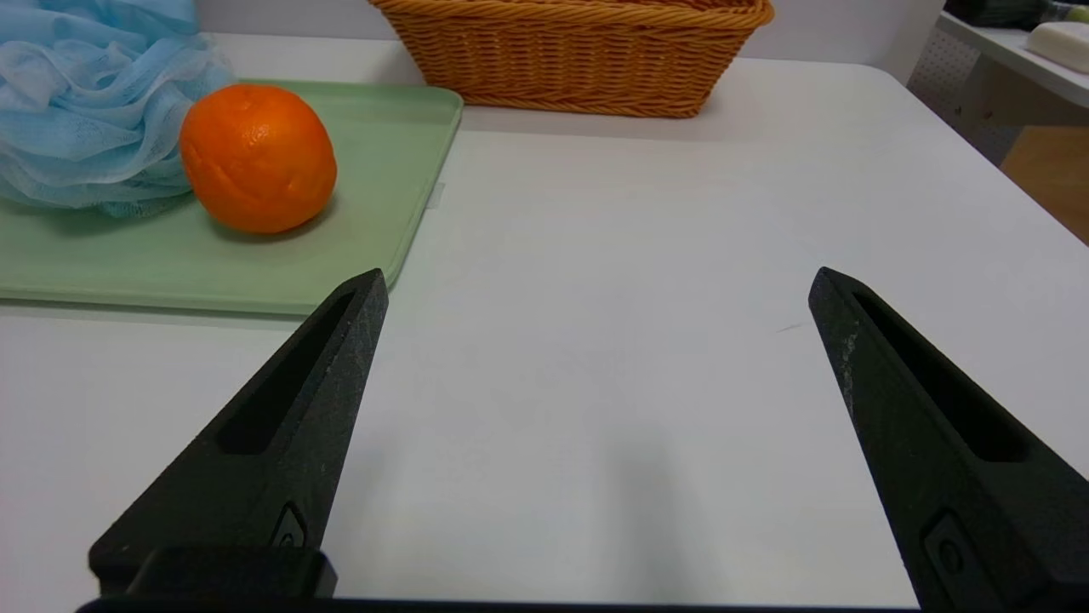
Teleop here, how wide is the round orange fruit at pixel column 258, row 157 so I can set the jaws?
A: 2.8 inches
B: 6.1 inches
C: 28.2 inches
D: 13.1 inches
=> A
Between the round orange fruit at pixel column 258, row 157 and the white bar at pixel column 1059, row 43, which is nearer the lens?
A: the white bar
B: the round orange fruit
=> B
